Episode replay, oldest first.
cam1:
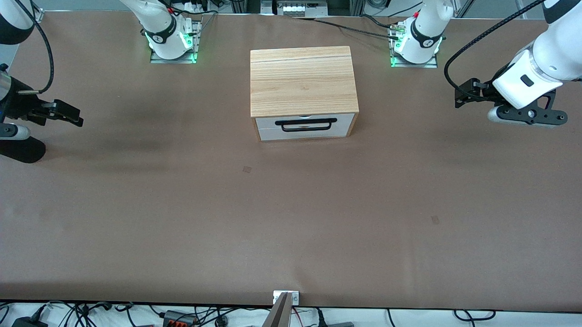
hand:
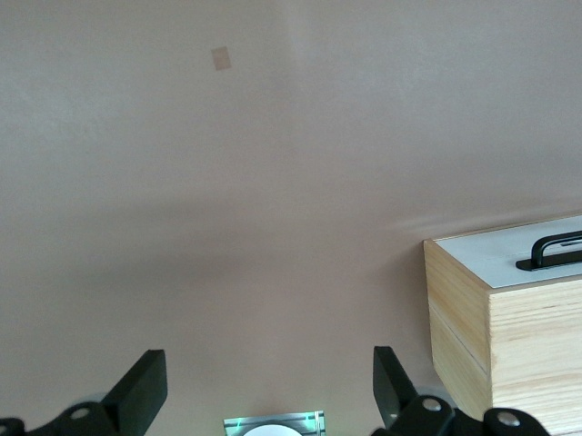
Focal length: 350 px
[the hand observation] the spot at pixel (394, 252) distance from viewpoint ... 59cm.
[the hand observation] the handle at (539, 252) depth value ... 42cm.
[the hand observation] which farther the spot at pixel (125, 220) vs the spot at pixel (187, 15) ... The spot at pixel (125, 220).
